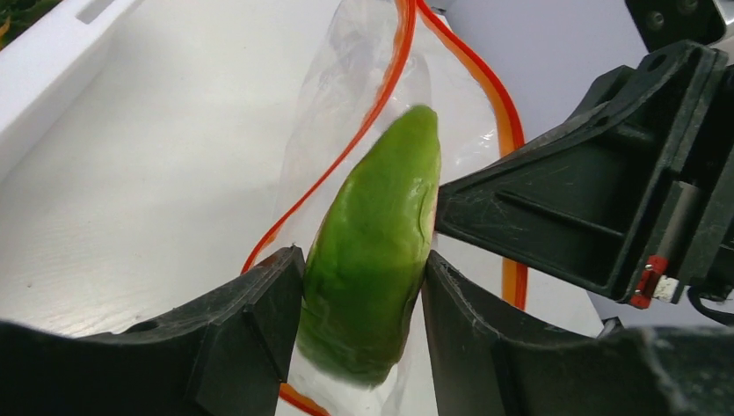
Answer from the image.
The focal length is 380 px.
> If I'm looking through this camera, how far away is the point at (x=164, y=273), in cm? Reply in plain English.
The distance from the camera to the point at (x=164, y=273) comes out to 31 cm.
> how far away is the point at (x=292, y=83) from the camera in this shot
(Unit: cm) Reply in plain English.
The camera is separated from the point at (x=292, y=83) by 48 cm.
> Is it the point at (x=672, y=32) or the point at (x=337, y=382) that's farther from the camera? Reply in plain English.
Comparing how far the point at (x=672, y=32) and the point at (x=337, y=382) are from the camera, the farther is the point at (x=672, y=32).
> Guess how far the point at (x=585, y=227) is from the lens. (Unit: cm) Reply in plain English.
As far as I can tell, the point at (x=585, y=227) is 15 cm from the camera.
> Along the viewing direction, how far away is the point at (x=558, y=235), in cm? Reply in plain English.
In camera coordinates, the point at (x=558, y=235) has a depth of 15 cm.
